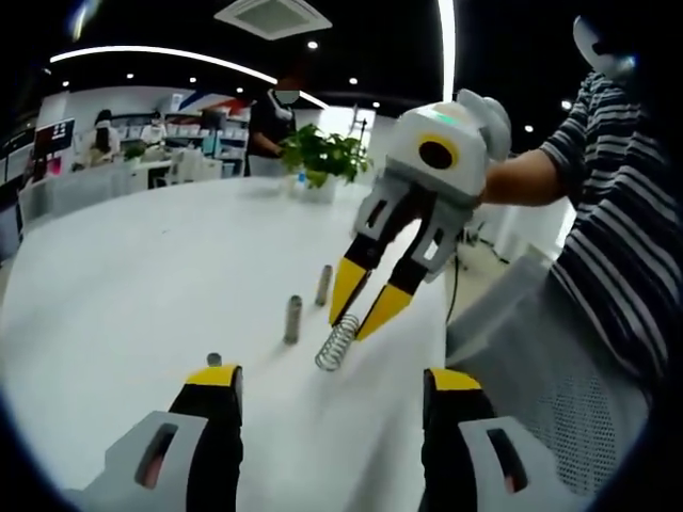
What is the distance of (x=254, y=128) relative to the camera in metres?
1.191

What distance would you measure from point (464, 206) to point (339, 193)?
1.184 metres

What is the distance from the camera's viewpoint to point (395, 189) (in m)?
0.169

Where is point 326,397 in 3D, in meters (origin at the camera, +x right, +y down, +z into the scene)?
(-0.012, 0.122, 0.183)

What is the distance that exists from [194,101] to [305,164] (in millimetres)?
5004

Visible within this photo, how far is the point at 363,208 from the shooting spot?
0.171m

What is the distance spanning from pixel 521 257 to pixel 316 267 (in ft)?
1.120

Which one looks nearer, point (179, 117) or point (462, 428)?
point (462, 428)

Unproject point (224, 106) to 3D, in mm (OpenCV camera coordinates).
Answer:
(-2625, -3648, 3771)

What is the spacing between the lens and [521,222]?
321.4 cm

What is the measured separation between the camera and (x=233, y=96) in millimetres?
3781

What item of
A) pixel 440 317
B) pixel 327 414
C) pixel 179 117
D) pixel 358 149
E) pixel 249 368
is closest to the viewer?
pixel 327 414

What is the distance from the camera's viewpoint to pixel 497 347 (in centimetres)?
22.0

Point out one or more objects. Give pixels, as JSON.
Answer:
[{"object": "striped sleeve", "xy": [571, 143]}]

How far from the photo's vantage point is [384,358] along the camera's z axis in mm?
241

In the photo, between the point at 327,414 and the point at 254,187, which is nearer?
the point at 327,414

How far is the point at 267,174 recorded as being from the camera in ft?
4.560

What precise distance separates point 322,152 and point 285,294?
2.343 ft
